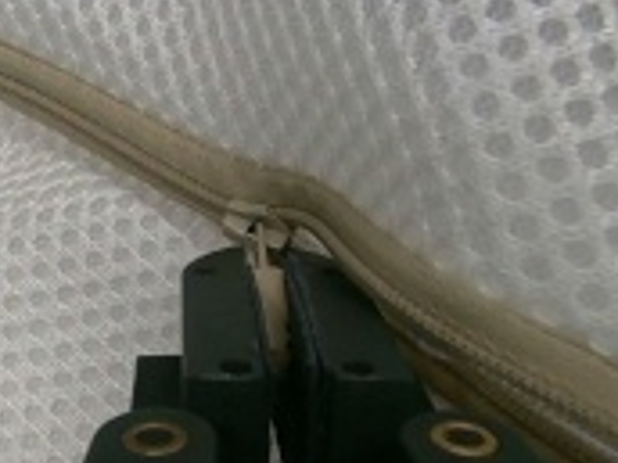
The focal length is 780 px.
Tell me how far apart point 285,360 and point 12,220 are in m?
0.06

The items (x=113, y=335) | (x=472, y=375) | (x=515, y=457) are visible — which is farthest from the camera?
(x=113, y=335)

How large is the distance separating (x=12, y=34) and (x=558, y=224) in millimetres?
84

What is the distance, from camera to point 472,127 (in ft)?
0.27

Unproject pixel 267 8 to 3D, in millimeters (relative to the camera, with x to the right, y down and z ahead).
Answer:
(-5, -26, 92)

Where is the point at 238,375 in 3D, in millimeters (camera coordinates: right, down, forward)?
(-7, 14, 75)

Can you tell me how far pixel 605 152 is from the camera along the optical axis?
0.08 m

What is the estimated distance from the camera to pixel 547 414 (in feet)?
0.28

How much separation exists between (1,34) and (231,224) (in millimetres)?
50

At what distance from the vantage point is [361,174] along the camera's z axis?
0.09 m

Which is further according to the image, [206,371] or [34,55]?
[34,55]

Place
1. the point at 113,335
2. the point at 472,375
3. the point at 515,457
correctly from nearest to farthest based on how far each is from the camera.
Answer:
the point at 515,457 → the point at 472,375 → the point at 113,335

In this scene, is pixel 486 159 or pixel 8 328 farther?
pixel 8 328

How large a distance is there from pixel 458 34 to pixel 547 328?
31mm

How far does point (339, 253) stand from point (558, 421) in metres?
0.03

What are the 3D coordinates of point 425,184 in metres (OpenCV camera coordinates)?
(0.013, -0.005, 0.093)

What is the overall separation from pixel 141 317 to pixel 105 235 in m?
0.01

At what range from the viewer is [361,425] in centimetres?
7.4

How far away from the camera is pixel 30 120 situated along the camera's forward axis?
125 millimetres

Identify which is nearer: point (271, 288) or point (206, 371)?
point (206, 371)

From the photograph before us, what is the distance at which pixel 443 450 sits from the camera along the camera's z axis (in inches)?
2.67

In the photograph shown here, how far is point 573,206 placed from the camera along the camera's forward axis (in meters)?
0.08

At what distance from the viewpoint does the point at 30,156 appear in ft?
0.41
